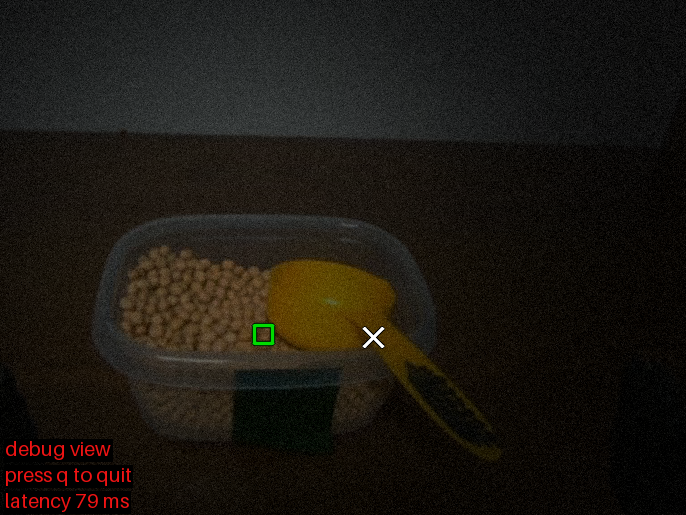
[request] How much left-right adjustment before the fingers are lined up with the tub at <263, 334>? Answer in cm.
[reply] left by 2.3
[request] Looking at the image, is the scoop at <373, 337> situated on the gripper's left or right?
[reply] right
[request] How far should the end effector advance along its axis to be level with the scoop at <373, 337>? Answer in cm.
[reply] 13.6
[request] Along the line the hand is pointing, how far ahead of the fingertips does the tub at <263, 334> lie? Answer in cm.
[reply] 16.6
